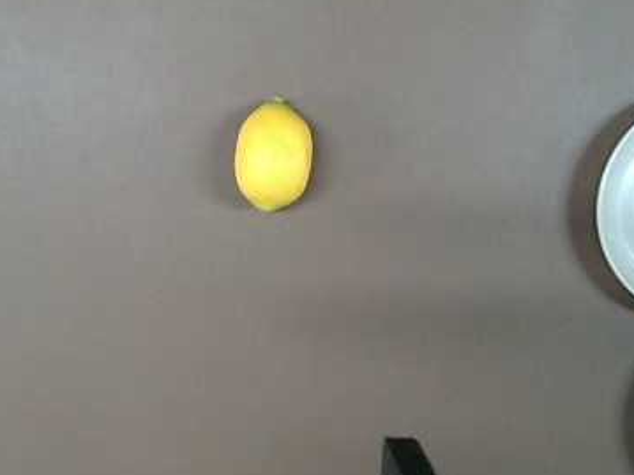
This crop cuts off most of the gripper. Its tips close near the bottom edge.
For the fingers to line up with the lemon, the hand should shift 5.0 centimetres to the right.
Per the wrist feed, pointing the jaws at the lemon needs a move up.
Projected onto the approach axis, the distance from the fingertips to the lemon comes to 38.5 centimetres.
